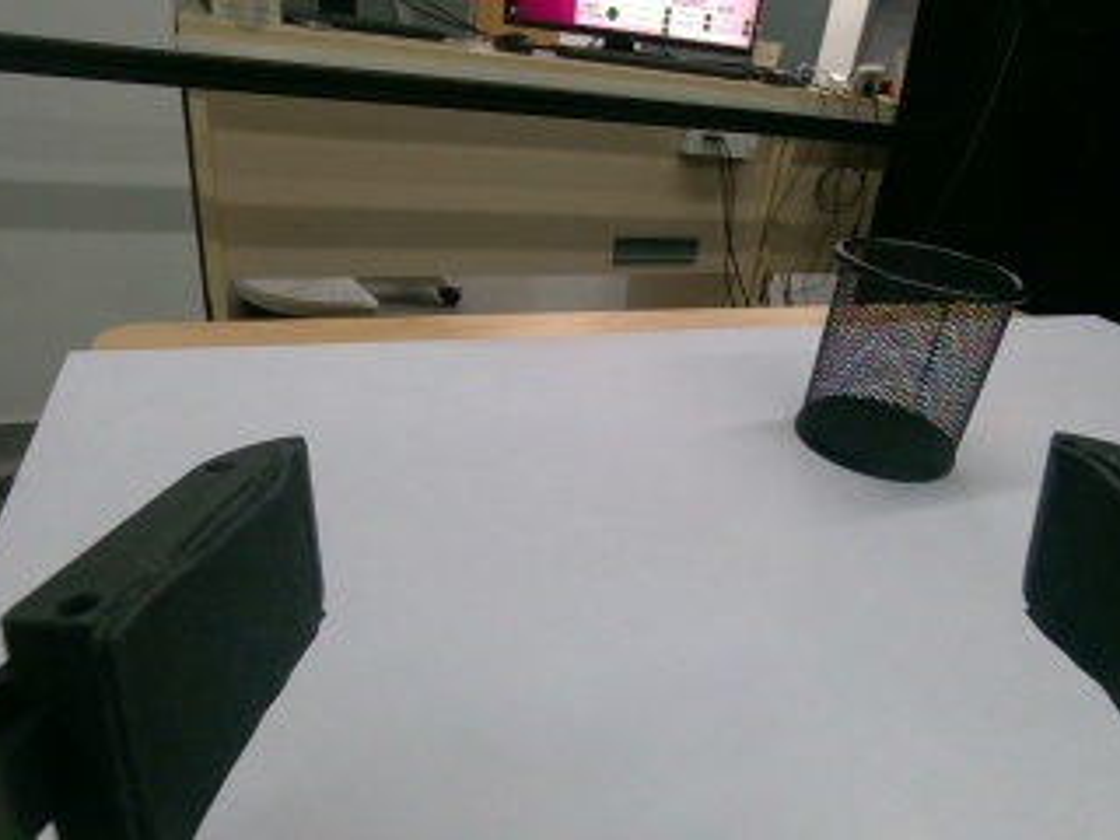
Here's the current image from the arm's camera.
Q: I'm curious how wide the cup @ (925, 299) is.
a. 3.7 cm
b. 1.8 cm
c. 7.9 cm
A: c. 7.9 cm
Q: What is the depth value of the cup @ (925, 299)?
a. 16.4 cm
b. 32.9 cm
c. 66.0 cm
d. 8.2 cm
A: b. 32.9 cm
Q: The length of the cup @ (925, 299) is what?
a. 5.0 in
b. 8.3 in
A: a. 5.0 in
